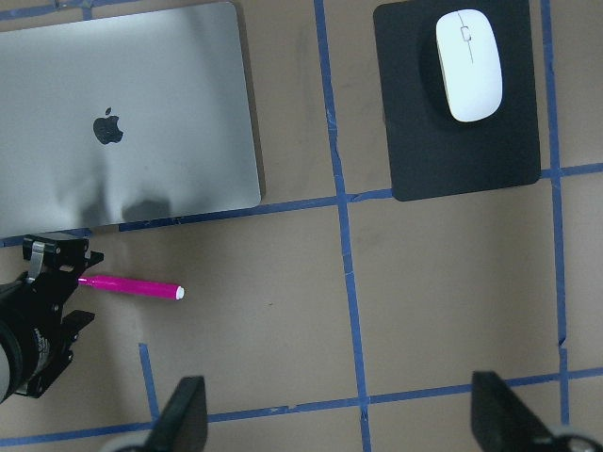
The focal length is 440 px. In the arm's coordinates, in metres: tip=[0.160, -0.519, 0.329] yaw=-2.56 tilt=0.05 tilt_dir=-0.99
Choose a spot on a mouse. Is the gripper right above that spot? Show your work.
Mouse: pixel (467, 49)
Going straight down, the gripper lands at: (315, 257)
Offset right in the image ≈ 0.158 m
Offset up in the image ≈ 0.215 m
Image right, in the arm's axes = (cos(yaw), sin(yaw)) = (cos(-2.56), sin(-2.56)) = (-0.836, -0.549)
Image up, in the arm's axes = (-sin(yaw), cos(yaw)) = (0.549, -0.836)
Move = offset right * image right + offset up * image up = 0.158 * (-0.836, -0.549) + 0.215 * (0.549, -0.836) = (-0.014, -0.266) m
New position = tip + move = (0.160, -0.519) + (-0.014, -0.266) = (0.146, -0.785) m
Distance to move = sqrt((-0.014)^2 + (-0.266)^2) = 0.266 m
Lined up (within 0.02 m)? 0.266 >= 0.02, so no
